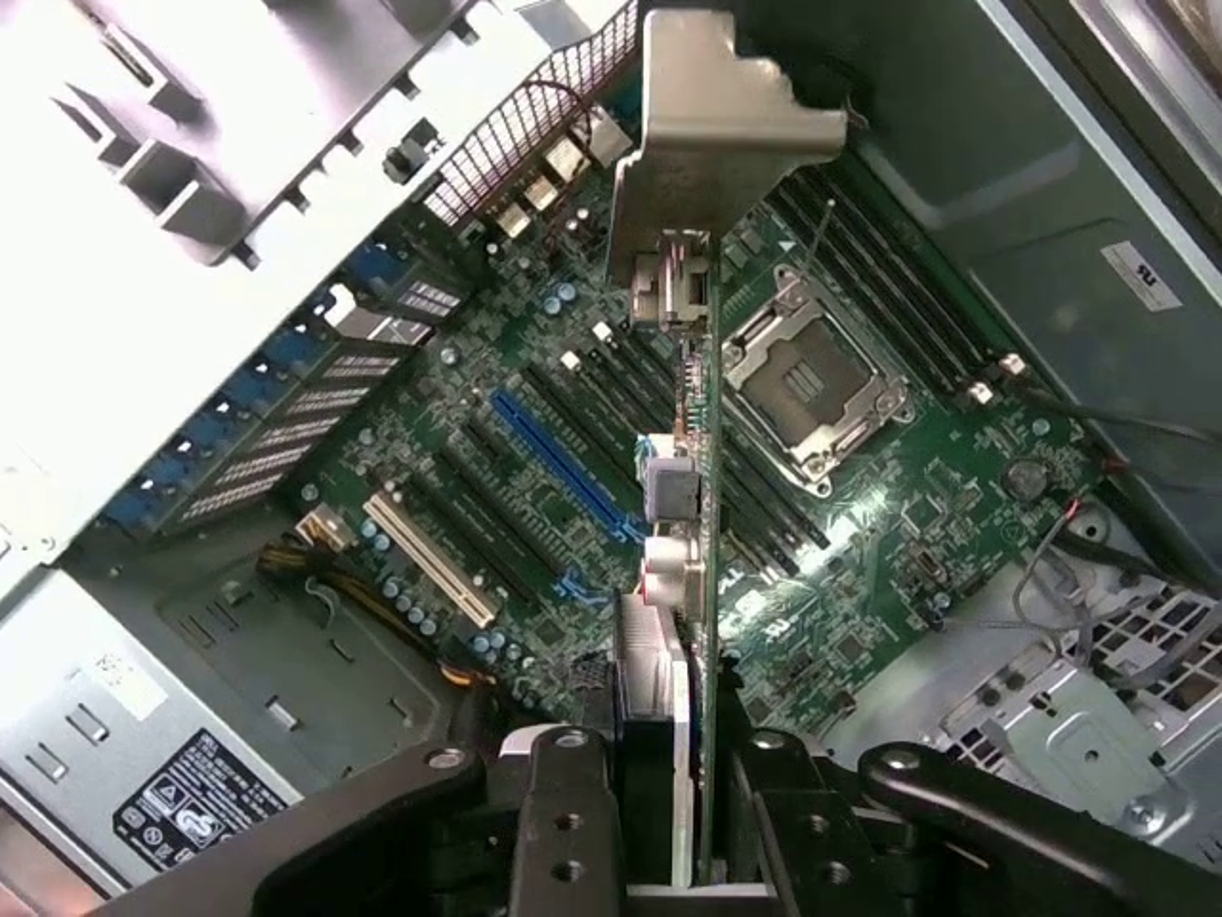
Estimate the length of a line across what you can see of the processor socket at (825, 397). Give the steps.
True size ≈ 8.4 cm
Edges: (750, 318), (866, 440)
Apparent size = √((866 − 750)² + (440 − 318)²) = 168 px
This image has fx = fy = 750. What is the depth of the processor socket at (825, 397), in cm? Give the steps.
Distance = focal length × true size / apparent size = 750 × 8.4 / 168 = 37.5 cm
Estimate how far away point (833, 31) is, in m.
0.305
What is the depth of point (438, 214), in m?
0.305
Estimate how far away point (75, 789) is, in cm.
25.0
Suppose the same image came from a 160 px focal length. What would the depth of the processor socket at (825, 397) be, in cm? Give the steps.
Distance = focal length × true size / apparent size = 160 × 8.4 / 168 = 8.0 cm
